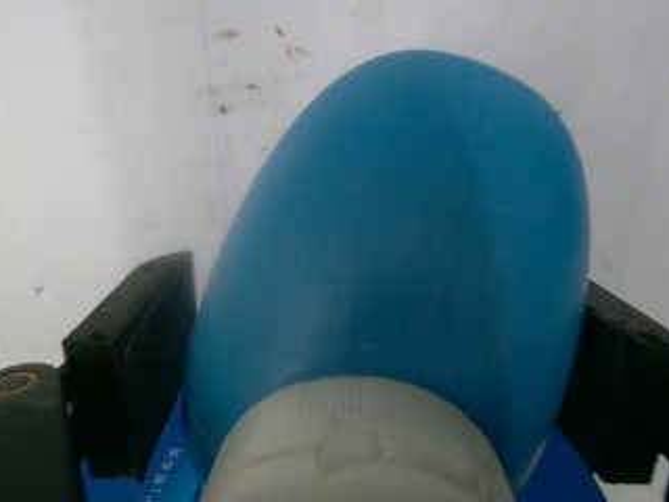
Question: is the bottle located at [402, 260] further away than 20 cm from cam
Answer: no

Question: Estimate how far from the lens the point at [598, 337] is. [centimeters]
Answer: 8.3 cm

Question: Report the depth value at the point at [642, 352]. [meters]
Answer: 0.075 m

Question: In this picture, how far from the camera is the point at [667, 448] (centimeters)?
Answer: 7.7 cm

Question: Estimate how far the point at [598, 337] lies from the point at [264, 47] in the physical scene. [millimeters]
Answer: 170 mm

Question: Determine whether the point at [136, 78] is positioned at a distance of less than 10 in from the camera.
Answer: yes

